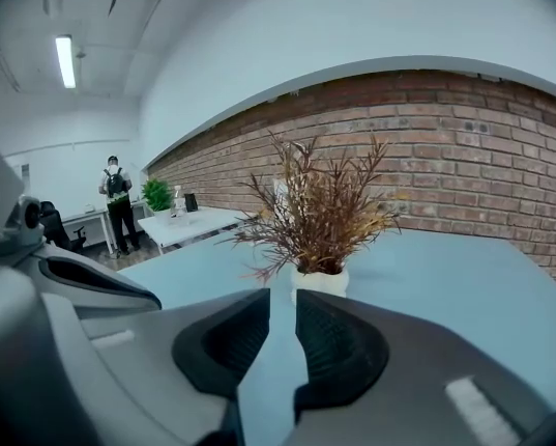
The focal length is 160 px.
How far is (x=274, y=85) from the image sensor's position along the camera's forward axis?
0.577 metres

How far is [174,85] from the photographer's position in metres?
1.112

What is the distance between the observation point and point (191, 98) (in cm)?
97.4

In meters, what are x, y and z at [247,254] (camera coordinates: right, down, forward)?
(-0.089, 0.094, 0.455)

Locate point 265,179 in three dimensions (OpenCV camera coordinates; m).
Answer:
(-0.075, -0.256, 0.908)

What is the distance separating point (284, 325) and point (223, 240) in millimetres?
422

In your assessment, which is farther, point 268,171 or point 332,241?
point 268,171

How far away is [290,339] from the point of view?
0.195 m

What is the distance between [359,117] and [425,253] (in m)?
0.577

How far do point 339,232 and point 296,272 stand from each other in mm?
89

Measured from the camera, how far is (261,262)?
0.409m

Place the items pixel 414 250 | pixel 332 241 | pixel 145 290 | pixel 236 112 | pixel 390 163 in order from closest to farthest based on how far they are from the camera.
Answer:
1. pixel 145 290
2. pixel 332 241
3. pixel 414 250
4. pixel 390 163
5. pixel 236 112

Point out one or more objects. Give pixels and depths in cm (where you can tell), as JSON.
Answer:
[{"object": "white pot", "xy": [319, 282], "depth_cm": 21.4}, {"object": "person", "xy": [114, 212]}]

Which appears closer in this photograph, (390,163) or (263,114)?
(390,163)

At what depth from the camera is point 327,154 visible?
0.665m

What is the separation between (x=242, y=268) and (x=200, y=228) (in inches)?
19.96

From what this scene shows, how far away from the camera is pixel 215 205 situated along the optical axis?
127.4 centimetres

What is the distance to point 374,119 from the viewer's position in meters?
0.507
